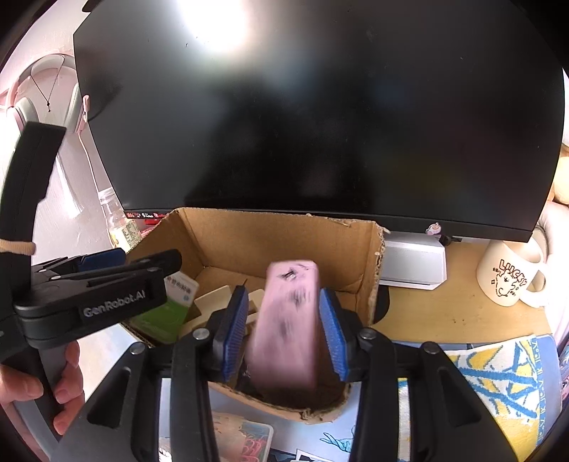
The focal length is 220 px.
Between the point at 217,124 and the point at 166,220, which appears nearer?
the point at 217,124

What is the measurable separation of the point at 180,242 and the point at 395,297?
282mm

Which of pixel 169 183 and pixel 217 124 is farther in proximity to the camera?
pixel 169 183

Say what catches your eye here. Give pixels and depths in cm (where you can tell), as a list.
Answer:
- pink tissue pack (288, 320): 13.7 cm
- green-and-white medicine box (167, 313): 17.9 cm
- brown cardboard box (285, 231): 21.8 cm
- cream mug (509, 281)
- white stand (413, 267): 22.3 cm

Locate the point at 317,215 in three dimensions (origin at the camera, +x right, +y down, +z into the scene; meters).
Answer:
(0.034, -0.021, 0.215)

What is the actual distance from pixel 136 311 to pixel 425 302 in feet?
0.952

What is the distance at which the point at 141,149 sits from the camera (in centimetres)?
21.2

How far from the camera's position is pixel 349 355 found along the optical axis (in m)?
0.065

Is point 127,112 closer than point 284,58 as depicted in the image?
No

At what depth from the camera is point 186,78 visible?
148 millimetres

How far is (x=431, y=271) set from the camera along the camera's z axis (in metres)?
0.217

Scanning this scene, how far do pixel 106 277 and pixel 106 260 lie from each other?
107 mm

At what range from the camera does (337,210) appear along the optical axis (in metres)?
0.207

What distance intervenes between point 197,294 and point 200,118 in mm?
214

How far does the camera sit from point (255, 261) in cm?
26.5

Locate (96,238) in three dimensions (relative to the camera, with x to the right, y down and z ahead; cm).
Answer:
(-39.2, 0.3, 33.6)

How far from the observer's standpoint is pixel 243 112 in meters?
0.165

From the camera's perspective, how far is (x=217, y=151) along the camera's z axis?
0.196m
